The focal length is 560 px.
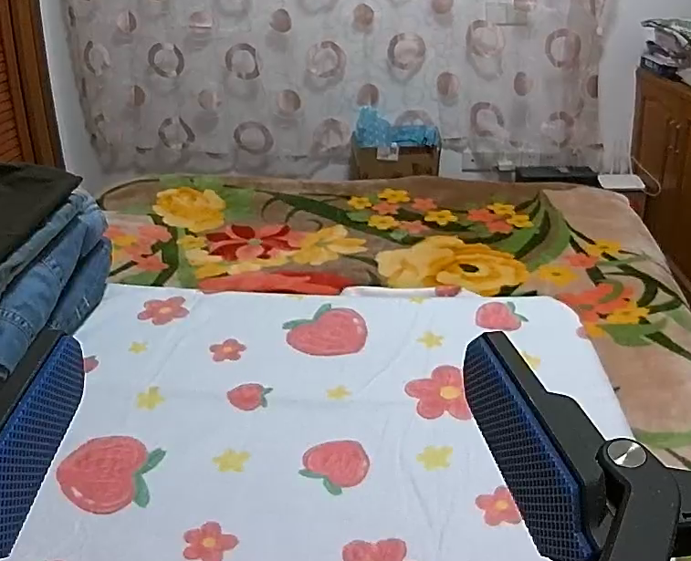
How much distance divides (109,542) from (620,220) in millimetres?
1395

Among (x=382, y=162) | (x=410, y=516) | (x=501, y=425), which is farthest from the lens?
(x=382, y=162)

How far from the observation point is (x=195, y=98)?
84.63 inches

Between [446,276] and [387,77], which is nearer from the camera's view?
[446,276]

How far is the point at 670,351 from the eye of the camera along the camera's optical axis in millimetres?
889

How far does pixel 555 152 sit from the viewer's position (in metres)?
2.155

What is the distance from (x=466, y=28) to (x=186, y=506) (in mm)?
2015

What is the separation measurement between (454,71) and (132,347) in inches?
72.86

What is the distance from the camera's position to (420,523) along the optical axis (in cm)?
36.5

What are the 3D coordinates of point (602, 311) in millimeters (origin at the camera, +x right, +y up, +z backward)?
(494, -73, -1022)

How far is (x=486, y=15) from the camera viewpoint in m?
1.938

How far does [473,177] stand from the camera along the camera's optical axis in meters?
2.128

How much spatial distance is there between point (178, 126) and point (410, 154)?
0.954 meters

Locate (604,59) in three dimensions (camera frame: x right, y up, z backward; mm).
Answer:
(1051, 819, -1976)

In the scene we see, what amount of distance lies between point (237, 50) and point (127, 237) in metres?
1.111

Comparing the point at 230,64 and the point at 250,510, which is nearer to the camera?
the point at 250,510

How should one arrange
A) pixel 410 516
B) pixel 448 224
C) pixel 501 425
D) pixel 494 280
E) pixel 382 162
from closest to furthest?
pixel 501 425
pixel 410 516
pixel 494 280
pixel 448 224
pixel 382 162

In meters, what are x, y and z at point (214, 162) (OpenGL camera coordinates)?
(-0.540, 0.481, -2.281)

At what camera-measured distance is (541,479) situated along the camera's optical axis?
9.6 centimetres

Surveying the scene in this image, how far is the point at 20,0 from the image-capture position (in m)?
1.167

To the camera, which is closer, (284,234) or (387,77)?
(284,234)

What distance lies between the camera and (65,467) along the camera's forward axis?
39.2 centimetres

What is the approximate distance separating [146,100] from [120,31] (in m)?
0.310
